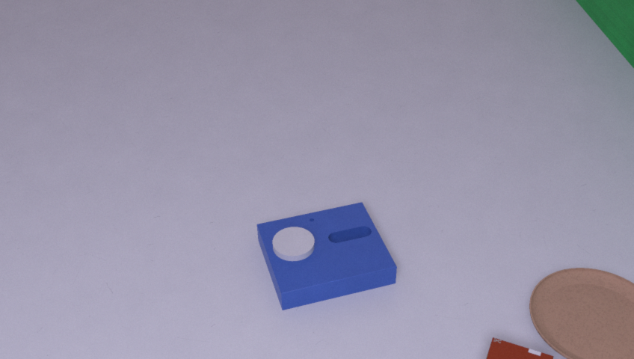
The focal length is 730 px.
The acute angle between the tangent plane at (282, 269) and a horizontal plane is 0 deg.
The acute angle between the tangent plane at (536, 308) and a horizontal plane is 23 deg.
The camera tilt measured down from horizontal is 39 deg.
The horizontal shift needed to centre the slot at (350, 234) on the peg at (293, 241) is 70 mm.
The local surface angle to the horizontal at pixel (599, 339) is 0 deg.
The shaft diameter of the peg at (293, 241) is 50 mm.
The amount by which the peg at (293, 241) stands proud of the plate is 8 mm.
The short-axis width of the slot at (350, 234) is 19 mm.
